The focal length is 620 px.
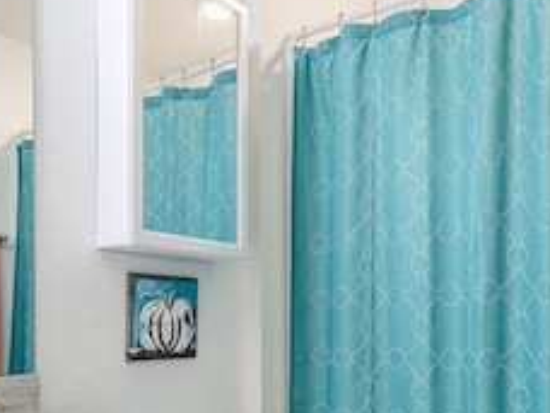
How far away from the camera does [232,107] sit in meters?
1.60

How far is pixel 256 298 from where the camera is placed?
1748 millimetres

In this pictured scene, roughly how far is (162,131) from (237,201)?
0.83ft

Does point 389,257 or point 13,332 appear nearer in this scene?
point 13,332

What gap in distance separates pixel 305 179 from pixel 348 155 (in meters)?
0.16

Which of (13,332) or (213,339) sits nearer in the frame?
(13,332)

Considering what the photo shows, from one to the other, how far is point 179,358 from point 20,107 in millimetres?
642

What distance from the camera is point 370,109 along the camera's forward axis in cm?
169

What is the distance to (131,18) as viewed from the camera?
1.36 meters

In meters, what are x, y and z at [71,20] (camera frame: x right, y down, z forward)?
(-0.42, -0.36, 1.37)

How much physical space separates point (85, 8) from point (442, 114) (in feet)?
2.77

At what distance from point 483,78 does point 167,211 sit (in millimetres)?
776

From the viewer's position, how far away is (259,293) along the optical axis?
5.76 ft

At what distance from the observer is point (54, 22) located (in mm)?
1336

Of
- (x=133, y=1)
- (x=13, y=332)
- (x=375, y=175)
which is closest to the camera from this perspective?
(x=13, y=332)

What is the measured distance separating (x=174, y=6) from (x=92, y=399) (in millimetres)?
889

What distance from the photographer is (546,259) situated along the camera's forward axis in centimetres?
134

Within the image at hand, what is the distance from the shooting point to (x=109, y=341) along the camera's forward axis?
132 cm

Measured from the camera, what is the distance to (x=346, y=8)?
2.22m

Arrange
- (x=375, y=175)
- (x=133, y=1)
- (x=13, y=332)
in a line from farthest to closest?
(x=375, y=175)
(x=133, y=1)
(x=13, y=332)

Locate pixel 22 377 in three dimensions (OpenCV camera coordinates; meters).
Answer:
(-0.48, 0.33, 1.14)

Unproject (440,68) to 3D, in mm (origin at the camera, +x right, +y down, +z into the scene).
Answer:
(403, -317, 1613)

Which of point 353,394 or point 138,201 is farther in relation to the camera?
point 353,394
